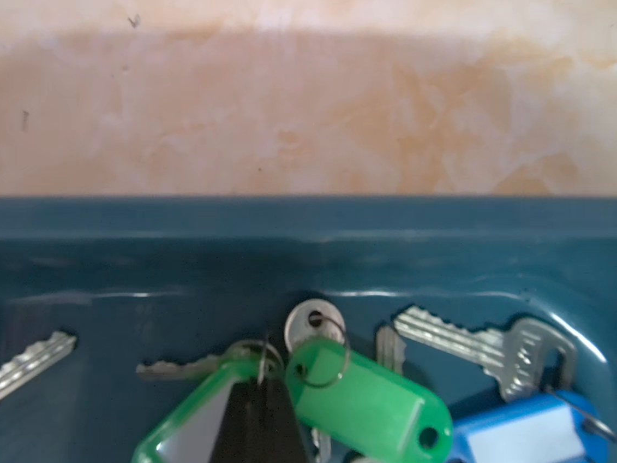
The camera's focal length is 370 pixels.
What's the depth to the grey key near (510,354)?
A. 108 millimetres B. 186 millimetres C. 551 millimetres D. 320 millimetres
A
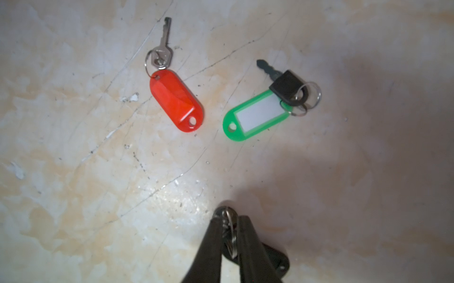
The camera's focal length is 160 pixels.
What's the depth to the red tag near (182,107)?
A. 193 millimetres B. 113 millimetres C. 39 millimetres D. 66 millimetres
B
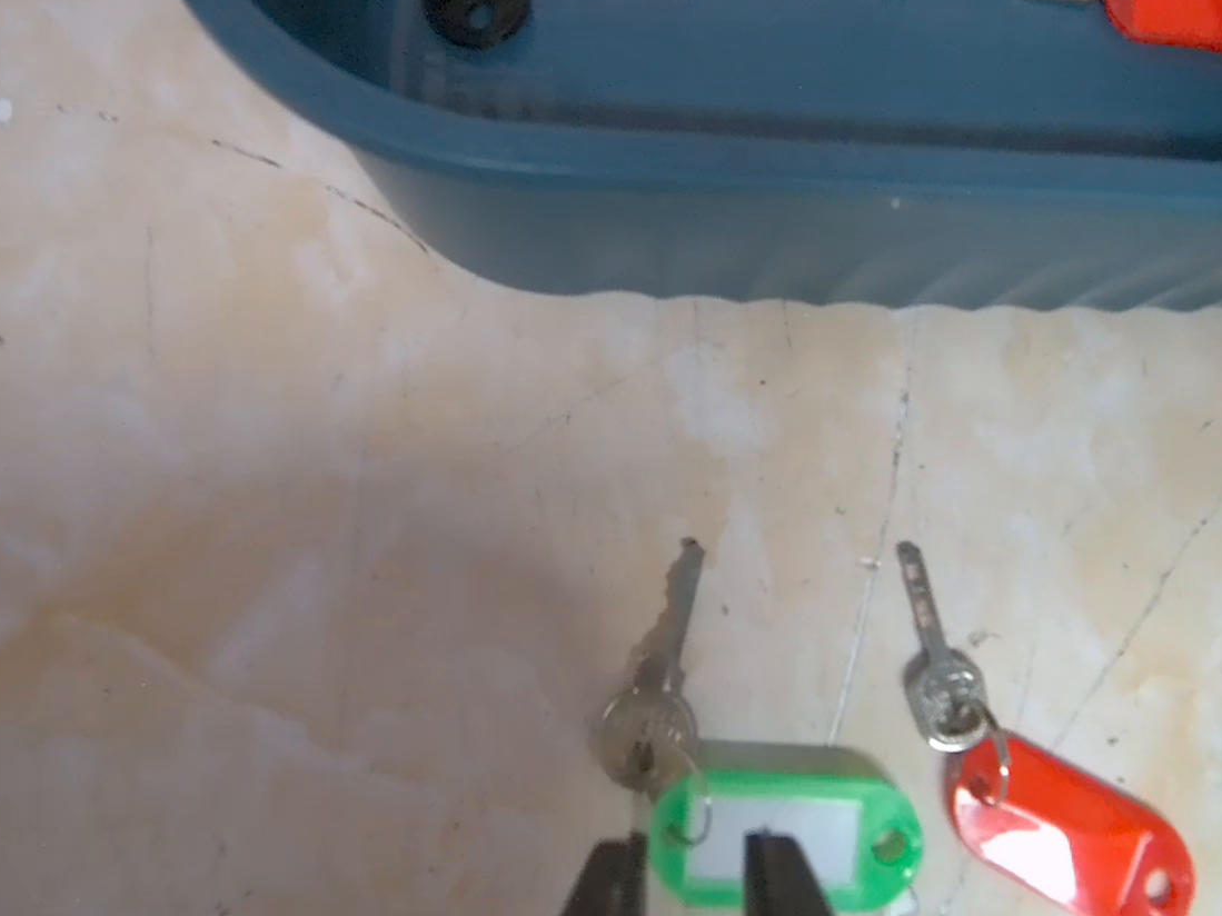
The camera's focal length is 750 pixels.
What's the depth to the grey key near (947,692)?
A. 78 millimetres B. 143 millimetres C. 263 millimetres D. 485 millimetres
B
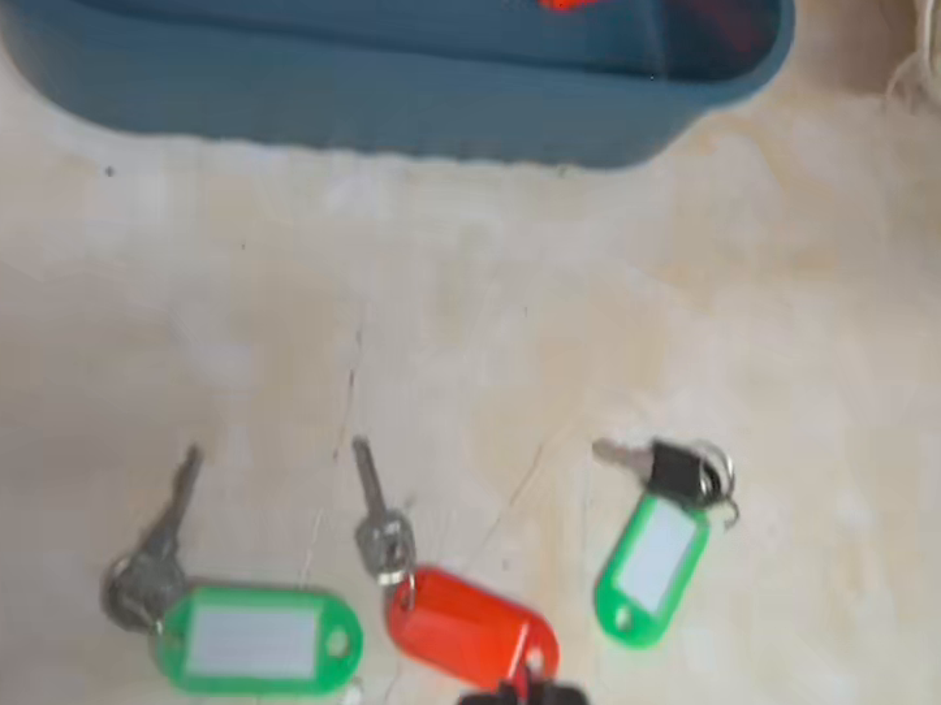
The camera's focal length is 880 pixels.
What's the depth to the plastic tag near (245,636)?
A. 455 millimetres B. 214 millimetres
B
